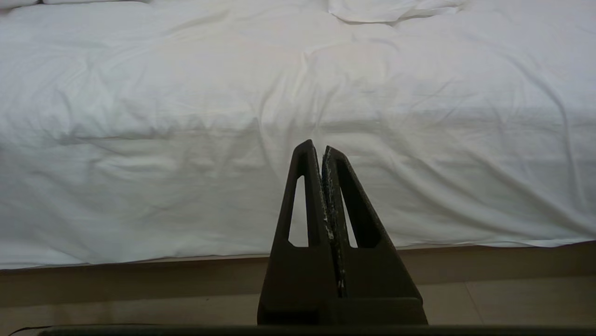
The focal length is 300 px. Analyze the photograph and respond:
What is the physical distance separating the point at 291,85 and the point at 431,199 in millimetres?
241

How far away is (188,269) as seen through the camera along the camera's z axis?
79.0 centimetres

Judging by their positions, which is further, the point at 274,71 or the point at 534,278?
the point at 534,278

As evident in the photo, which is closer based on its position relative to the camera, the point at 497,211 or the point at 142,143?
the point at 142,143

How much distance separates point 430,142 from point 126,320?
78.4cm

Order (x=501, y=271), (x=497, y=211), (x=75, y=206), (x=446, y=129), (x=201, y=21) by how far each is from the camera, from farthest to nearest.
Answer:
(x=501, y=271), (x=201, y=21), (x=497, y=211), (x=75, y=206), (x=446, y=129)

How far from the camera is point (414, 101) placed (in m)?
0.352

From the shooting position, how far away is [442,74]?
0.362m

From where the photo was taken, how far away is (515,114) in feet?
1.181

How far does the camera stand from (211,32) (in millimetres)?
468

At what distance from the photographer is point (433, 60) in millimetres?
377

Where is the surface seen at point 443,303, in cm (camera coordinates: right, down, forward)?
(35.6, 32.6, 73.3)

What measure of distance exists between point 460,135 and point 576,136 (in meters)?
0.143

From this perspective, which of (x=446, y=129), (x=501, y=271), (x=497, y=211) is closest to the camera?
(x=446, y=129)

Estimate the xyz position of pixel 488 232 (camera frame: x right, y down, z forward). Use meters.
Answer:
(0.298, 0.097, 0.467)

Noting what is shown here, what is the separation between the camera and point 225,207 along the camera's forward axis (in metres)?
0.416

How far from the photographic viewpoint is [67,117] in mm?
354

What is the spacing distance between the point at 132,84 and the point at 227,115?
0.416 feet

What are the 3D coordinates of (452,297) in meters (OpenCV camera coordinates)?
(0.383, 0.316, 0.740)

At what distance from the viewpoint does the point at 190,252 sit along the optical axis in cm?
46.2

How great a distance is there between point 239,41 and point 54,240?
40.5 centimetres

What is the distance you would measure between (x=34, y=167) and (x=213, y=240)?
0.241 meters

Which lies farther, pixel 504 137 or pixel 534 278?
pixel 534 278
